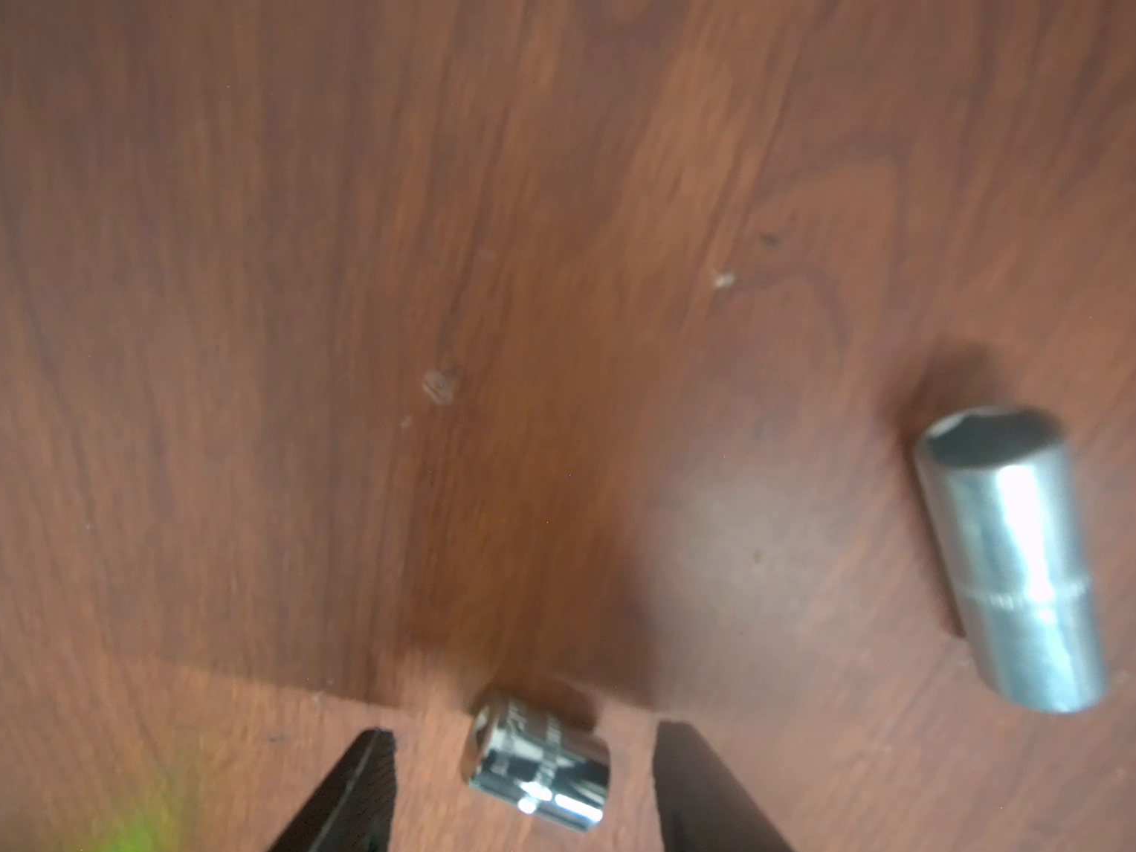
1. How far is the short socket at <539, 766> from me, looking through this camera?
9.5 cm
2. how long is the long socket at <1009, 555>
5.0 cm
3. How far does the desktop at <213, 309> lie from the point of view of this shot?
7.9 cm
